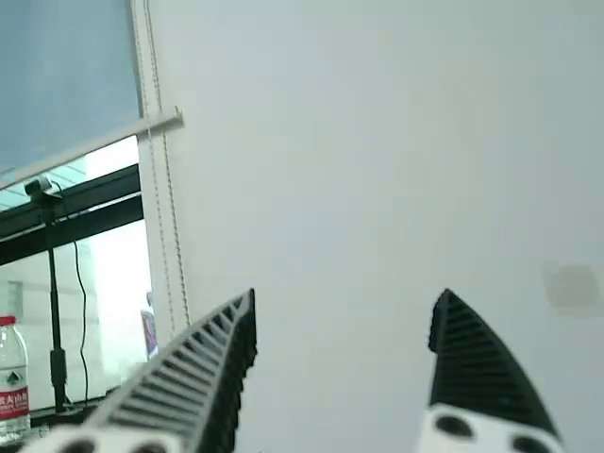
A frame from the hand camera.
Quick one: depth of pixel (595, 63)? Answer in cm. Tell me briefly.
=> Depth: 57.3 cm.
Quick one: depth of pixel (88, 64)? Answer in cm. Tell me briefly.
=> Depth: 123.5 cm.
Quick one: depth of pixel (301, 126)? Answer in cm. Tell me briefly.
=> Depth: 70.0 cm.
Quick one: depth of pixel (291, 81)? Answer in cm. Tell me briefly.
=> Depth: 72.5 cm.
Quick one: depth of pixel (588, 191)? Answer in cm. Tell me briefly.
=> Depth: 54.9 cm.
